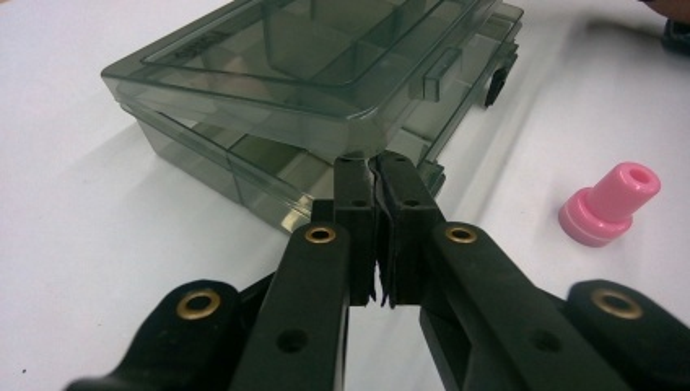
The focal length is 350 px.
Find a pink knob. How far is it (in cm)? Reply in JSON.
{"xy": [594, 215], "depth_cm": 15.8}
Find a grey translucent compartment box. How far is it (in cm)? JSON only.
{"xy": [269, 175], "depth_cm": 12.5}
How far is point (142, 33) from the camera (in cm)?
25.4
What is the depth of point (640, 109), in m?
0.236
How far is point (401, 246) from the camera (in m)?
0.081
